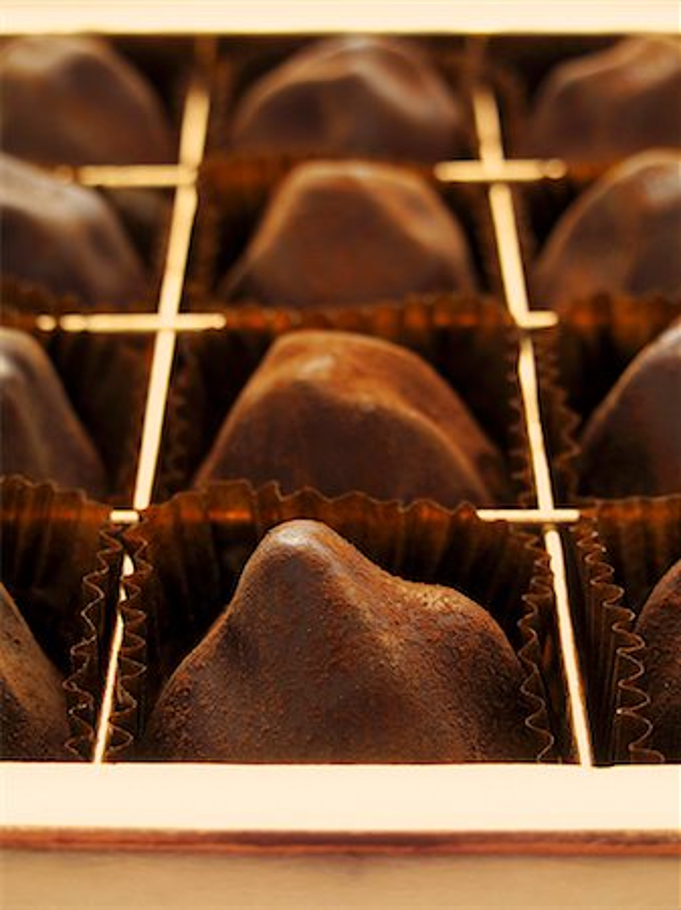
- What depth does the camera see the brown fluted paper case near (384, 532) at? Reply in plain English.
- From the viewpoint of this photo, the brown fluted paper case near (384, 532) is 206 millimetres away.
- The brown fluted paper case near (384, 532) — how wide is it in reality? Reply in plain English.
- To grasp the brown fluted paper case near (384, 532), the gripper must open about 35 millimetres.
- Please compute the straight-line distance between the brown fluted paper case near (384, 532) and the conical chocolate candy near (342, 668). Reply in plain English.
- Measured in 3D, the distance from the brown fluted paper case near (384, 532) to the conical chocolate candy near (342, 668) is 27 millimetres.
